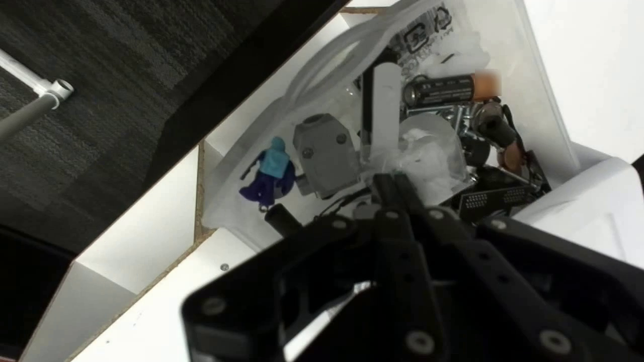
Compared with the spot at (434, 300), the spot at (485, 56) is farther from the lens by 4.2 in.
Compared with the pale strip at (386, 108), the spot at (178, 229) is farther from the lens by 18.0 in.
Compared with the spot at (437, 169), the spot at (128, 84) is farther from the lens by 31.2 in.
The camera is separated from the spot at (354, 152) by 7.3 in.
Seen from the camera, the spot at (575, 178) lies at a depth of 7.3 in.
